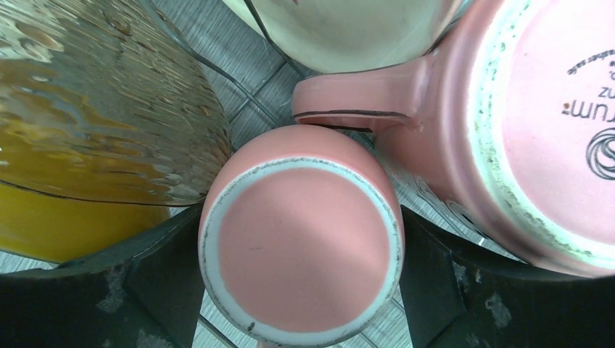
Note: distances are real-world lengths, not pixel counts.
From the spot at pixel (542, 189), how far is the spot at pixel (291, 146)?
They're about 0.063 meters apart.
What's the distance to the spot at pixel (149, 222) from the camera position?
About 0.113 meters.
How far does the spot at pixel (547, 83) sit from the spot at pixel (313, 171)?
Roughly 0.058 meters in a straight line.
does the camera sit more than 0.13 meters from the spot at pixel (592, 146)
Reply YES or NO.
NO
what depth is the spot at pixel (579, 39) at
The depth is 0.067 meters.
